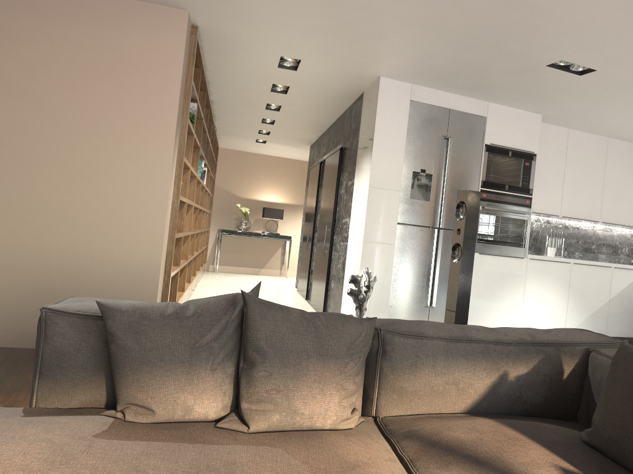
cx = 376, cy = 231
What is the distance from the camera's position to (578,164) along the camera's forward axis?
6350 millimetres

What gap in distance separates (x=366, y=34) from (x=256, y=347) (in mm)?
3077

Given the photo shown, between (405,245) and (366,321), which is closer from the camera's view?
(366,321)

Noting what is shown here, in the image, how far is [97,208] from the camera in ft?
12.5

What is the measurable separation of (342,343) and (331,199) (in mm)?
5004

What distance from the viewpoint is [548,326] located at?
5921mm

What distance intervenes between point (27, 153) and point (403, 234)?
3.08 metres

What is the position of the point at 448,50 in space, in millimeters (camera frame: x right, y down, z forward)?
(558, -1399, 4190)

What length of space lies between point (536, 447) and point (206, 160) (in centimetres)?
658

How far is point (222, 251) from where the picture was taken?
11015mm

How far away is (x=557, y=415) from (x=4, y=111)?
3.88 metres

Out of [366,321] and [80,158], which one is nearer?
[366,321]

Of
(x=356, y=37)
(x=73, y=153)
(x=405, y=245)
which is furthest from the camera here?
(x=405, y=245)

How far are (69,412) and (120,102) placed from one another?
2.85m

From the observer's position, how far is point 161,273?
3.98m

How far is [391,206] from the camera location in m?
5.13

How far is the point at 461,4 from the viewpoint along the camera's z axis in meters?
3.37

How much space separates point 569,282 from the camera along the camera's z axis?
6020 mm

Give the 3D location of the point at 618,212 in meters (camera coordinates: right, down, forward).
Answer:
(2.95, -0.24, 6.63)

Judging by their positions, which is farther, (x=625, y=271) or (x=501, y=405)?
(x=625, y=271)

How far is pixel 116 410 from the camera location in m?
1.56

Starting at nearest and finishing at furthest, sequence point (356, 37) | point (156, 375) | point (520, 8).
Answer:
1. point (156, 375)
2. point (520, 8)
3. point (356, 37)

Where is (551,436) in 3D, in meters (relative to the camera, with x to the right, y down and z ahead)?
(0.54, 0.63, 1.68)
